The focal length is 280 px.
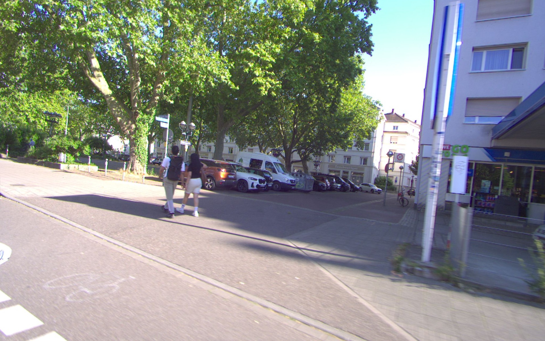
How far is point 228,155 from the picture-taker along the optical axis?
76.4 meters

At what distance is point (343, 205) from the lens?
1704cm

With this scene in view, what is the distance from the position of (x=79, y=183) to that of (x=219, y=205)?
22.9 ft

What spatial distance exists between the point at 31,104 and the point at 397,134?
7118cm

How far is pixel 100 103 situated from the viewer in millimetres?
22885

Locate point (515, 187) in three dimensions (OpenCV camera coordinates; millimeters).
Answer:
(17544, 636, 20348)

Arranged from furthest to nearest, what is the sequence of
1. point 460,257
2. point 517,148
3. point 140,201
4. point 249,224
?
point 517,148
point 140,201
point 249,224
point 460,257

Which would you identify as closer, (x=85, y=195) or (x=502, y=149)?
(x=85, y=195)

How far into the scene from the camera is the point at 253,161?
2241 cm

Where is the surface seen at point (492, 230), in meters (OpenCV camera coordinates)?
(9.36, 2.16, 11.99)

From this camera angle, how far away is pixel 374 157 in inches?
2333

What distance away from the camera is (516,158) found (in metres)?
14.9

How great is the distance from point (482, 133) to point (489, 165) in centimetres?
172

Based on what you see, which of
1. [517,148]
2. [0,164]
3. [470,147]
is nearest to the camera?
[517,148]

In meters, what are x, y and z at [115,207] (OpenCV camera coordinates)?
(-4.47, 0.80, 7.91)

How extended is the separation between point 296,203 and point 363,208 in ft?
15.3

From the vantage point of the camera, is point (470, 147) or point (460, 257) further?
point (470, 147)

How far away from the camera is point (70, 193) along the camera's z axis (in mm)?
9886

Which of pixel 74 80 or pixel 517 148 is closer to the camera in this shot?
pixel 517 148

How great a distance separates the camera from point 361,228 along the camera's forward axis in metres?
8.50

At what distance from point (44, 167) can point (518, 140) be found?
89.0 feet

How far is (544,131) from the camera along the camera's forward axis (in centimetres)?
1214

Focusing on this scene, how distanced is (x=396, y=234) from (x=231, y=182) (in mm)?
9582
